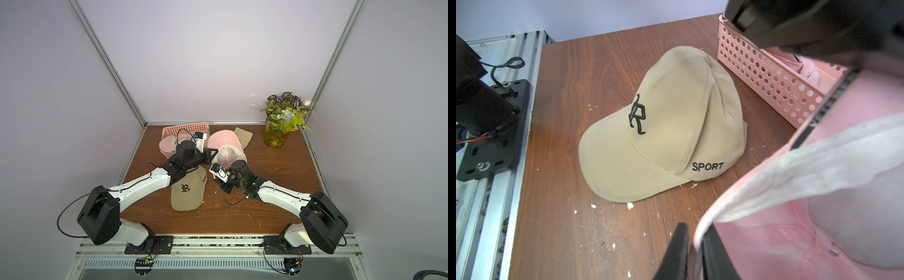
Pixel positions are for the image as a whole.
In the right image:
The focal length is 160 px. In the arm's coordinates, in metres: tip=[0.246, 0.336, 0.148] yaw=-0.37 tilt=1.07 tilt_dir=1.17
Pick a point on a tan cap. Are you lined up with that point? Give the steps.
Tan cap: at (662, 126)
Spot straight below the gripper: (688, 229)
Error right in the picture ~ -0.032 m
Error up in the picture ~ 0.124 m
Picture right, in the arm's axes = (cos(yaw), sin(yaw)) = (cos(-0.37), sin(-0.37)) = (0.932, -0.362)
Picture up, in the arm's axes = (-sin(yaw), cos(yaw)) = (0.362, 0.932)
Move = error right * picture right + error up * picture up = -0.032 * (0.932, -0.362) + 0.124 * (0.362, 0.932) = (0.015, 0.127) m
New position = tip + move = (0.246, 0.336) + (0.015, 0.127) = (0.261, 0.463) m
Distance to move = sqrt(0.015**2 + 0.127**2) = 0.128 m
Lined up (within 0.02 m)? 0.128 >= 0.02, so no
